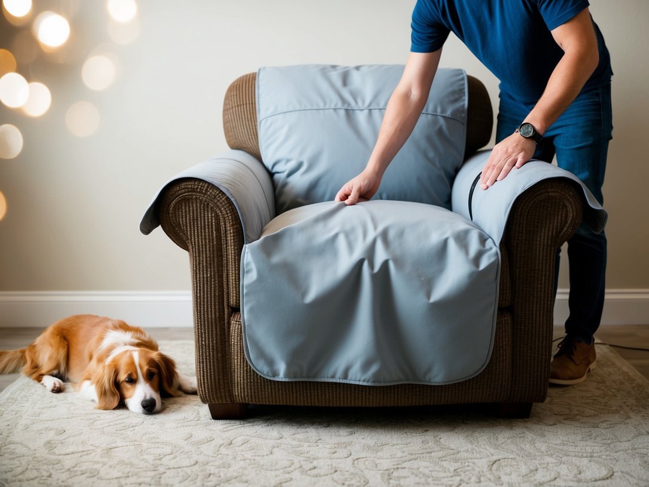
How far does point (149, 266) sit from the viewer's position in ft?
7.81

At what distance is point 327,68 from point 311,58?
13.0 inches

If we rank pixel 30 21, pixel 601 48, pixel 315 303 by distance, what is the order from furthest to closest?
pixel 30 21, pixel 601 48, pixel 315 303

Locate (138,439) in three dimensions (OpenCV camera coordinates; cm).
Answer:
(-43, 45, 138)

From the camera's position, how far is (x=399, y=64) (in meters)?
2.26

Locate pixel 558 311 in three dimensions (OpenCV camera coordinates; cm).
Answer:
(92, 27, 236)

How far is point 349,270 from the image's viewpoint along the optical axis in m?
1.30

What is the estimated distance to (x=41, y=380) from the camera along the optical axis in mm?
1758

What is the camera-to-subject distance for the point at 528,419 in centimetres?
146

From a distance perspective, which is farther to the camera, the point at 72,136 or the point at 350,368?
the point at 72,136

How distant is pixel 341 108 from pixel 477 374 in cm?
94

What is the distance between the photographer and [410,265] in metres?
1.31

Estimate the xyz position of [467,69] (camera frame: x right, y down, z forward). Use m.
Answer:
(0.55, -0.67, 2.29)

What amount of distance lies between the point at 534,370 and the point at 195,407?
85cm

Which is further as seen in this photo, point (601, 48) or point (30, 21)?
point (30, 21)

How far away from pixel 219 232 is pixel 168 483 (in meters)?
0.53

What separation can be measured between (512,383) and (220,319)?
2.31ft

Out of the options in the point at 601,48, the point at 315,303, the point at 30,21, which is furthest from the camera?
the point at 30,21

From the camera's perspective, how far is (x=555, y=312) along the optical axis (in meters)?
2.34

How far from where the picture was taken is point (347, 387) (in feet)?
4.55

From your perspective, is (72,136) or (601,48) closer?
(601,48)

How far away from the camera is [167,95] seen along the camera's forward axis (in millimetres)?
2298

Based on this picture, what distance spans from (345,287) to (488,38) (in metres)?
0.84
